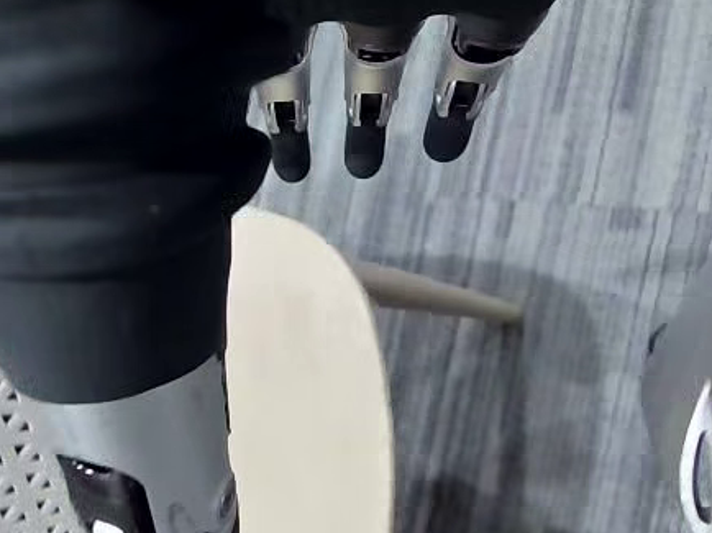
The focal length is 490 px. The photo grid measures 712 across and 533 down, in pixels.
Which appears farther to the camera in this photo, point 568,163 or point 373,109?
point 568,163

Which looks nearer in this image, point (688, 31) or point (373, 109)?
point (373, 109)

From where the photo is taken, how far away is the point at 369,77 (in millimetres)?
153

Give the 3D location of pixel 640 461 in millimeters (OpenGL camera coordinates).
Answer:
(306, -212, -550)

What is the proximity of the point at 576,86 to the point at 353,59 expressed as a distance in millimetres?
611

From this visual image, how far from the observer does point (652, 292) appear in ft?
1.91

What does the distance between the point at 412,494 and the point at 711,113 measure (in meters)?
0.57

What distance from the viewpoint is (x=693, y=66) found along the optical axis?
0.61 m

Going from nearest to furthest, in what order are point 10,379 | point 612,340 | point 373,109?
point 10,379 → point 373,109 → point 612,340

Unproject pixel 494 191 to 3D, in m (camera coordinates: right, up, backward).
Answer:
(0.185, 0.101, -0.691)

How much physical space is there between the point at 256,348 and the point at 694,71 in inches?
24.13

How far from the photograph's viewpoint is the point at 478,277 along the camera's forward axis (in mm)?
675

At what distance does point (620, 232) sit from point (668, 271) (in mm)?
66

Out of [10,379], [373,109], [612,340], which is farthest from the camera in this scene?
[612,340]

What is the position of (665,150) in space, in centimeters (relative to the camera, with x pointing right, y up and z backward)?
(35.4, 13.3, -60.7)

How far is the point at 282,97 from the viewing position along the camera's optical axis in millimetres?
142

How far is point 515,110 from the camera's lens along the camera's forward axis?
27.56 inches

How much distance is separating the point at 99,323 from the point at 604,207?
0.66 metres

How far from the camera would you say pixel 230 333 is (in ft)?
0.99

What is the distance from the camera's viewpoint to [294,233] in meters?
0.29

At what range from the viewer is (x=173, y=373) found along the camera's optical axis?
5.9 centimetres

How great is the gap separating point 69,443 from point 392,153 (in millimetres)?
757
